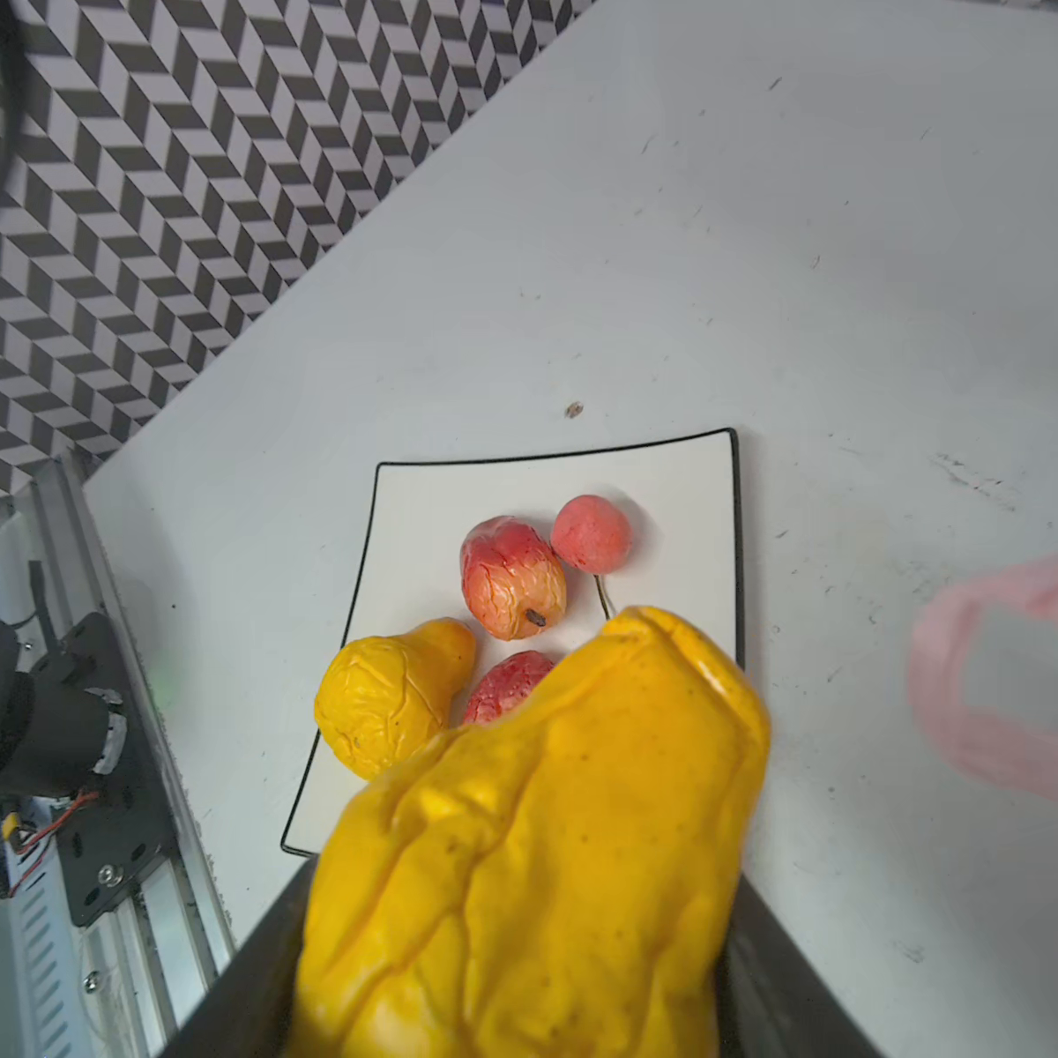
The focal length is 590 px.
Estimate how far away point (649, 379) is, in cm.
35.3
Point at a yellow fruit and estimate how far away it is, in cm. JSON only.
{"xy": [394, 681], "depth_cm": 25.9}
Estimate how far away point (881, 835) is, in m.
0.227
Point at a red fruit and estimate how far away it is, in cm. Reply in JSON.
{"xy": [512, 570], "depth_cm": 28.1}
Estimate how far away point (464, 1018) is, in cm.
6.0
